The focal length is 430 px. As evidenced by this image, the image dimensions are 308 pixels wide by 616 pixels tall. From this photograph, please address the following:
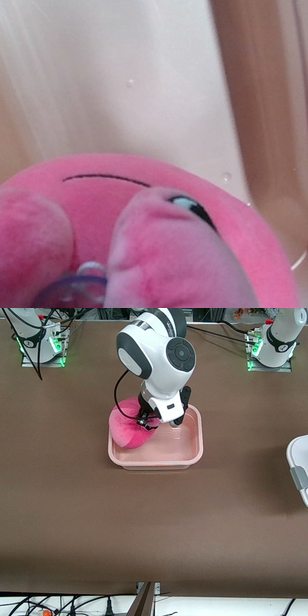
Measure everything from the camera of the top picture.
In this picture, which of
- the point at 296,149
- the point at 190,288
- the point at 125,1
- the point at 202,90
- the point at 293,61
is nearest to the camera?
the point at 190,288

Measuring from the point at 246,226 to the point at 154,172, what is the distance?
0.039m

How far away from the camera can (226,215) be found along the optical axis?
153mm

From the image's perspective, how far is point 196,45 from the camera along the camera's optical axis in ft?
1.133

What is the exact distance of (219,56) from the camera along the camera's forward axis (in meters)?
0.349

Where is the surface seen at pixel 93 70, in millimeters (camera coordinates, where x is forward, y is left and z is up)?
(349, 48, 66)

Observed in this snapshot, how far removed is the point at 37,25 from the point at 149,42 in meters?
0.087

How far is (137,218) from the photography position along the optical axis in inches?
4.40

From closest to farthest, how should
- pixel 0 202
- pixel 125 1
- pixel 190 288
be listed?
pixel 190 288, pixel 0 202, pixel 125 1

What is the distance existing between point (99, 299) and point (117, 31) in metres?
0.260

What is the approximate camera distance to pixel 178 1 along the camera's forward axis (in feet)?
1.097

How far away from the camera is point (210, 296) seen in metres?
0.096

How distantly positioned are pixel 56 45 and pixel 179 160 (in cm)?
13.8

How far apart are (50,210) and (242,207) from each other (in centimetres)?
7.3

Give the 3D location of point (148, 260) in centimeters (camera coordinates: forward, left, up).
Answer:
(10.1, 0.1, -2.6)

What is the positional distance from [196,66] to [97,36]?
0.081 meters

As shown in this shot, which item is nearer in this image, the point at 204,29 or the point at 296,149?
the point at 296,149

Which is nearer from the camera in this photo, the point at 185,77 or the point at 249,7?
the point at 249,7

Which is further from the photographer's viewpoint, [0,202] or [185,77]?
[185,77]

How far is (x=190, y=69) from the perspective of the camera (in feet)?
1.152

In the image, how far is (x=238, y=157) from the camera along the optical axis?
0.376m

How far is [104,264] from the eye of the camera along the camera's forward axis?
0.124 metres

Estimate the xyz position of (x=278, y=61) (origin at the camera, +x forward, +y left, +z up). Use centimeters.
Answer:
(28.5, -7.9, 5.9)
